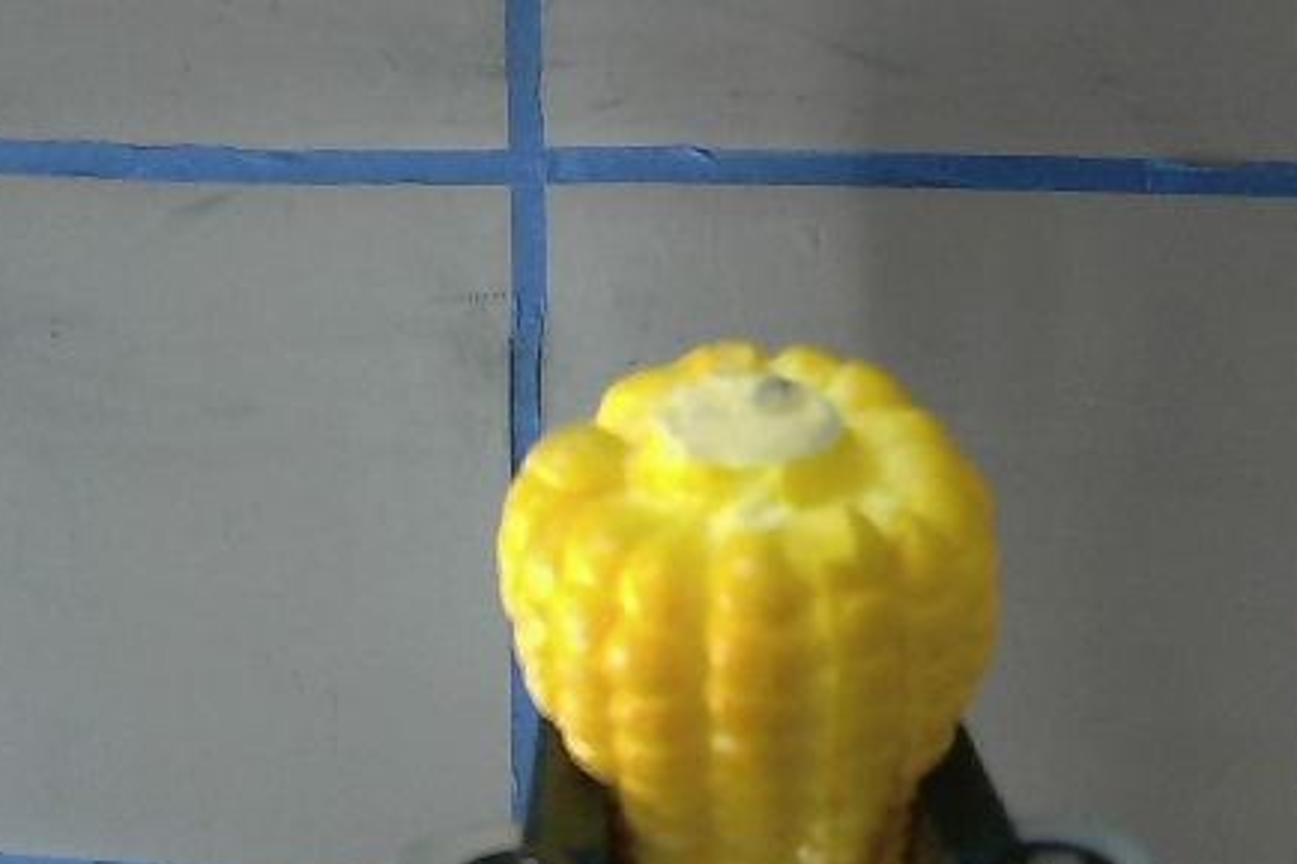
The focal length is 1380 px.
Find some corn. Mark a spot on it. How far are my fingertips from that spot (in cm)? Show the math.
Where the fingertips would meet: pixel (739, 764), depth ≈ 16.0 cm
Corn: pixel (748, 560), depth ≈ 12.1 cm
Forward = object depth − fingertip depth = 12.1 − 16.0 = -3.9 cm
Right of the fingertips ≈ -0.2 cm
Down from the fingertips ≈ -3.2 cm
Total distance = √(forward² + right² + down²) = √((-3.9)² + (-0.2)² + (-3.2)²) = 5.0 cm
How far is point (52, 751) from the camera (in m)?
0.44
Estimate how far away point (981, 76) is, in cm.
37.7
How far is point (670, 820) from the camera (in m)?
0.13
